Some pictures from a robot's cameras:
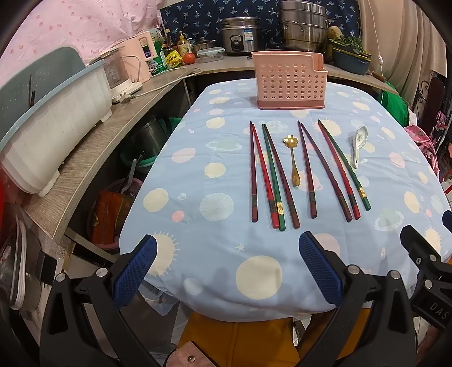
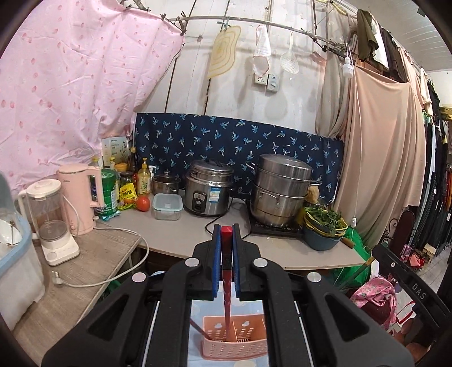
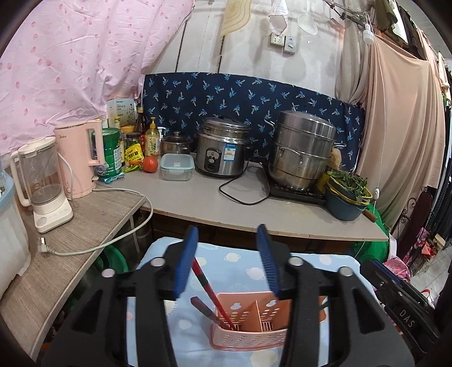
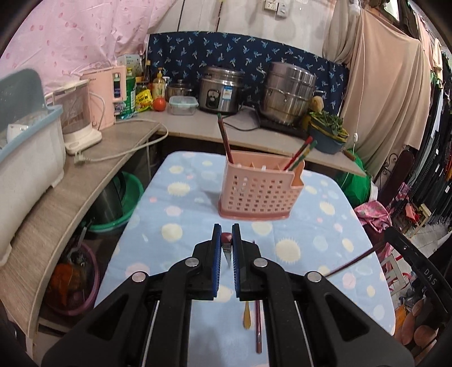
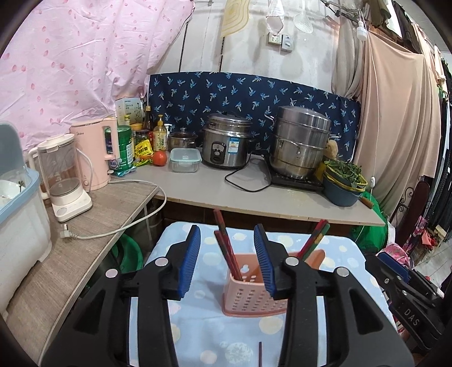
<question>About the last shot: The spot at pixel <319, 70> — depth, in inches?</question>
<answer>About 35.6 inches</answer>
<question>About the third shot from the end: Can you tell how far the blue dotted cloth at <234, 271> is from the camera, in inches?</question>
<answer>About 15.6 inches</answer>
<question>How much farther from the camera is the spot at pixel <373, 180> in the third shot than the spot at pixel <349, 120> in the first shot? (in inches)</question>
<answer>18.0 inches</answer>
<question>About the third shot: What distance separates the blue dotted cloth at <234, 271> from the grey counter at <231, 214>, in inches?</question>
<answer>About 8.2 inches</answer>
